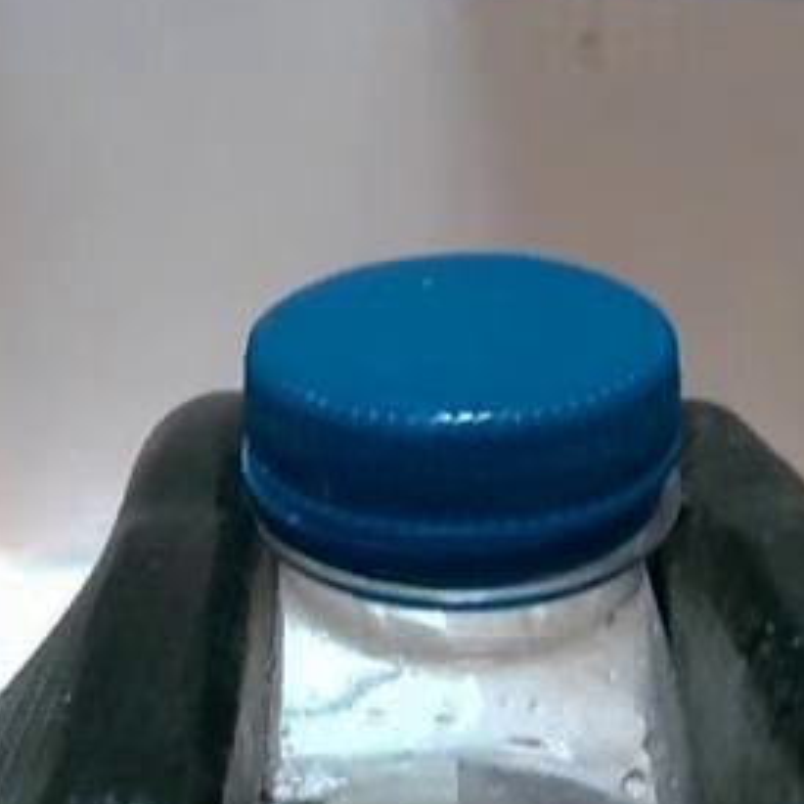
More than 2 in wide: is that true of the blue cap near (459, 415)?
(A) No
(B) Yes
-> A
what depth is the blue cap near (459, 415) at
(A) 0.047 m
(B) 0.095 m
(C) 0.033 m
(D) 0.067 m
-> D
